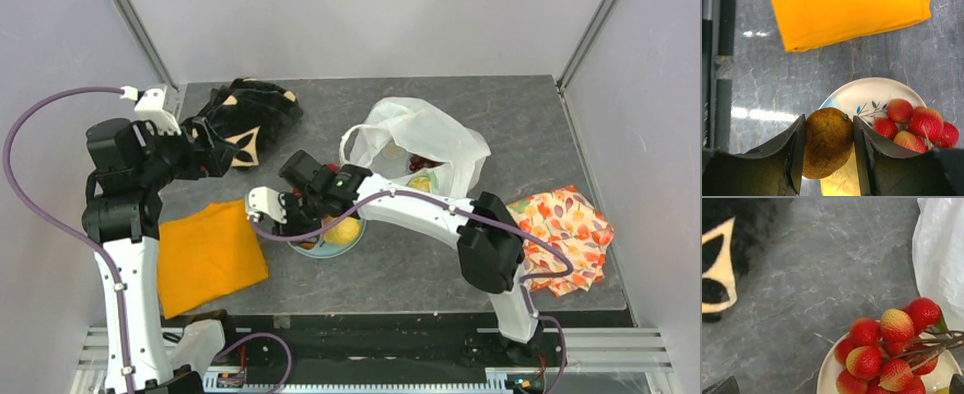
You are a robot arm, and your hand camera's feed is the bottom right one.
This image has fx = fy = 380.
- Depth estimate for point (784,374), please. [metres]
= 0.471
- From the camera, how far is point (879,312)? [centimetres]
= 53.8
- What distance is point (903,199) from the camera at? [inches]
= 24.9
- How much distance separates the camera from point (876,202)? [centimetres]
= 61.6
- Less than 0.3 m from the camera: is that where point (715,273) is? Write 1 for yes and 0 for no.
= 0
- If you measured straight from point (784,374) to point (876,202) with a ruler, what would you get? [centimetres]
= 31.1
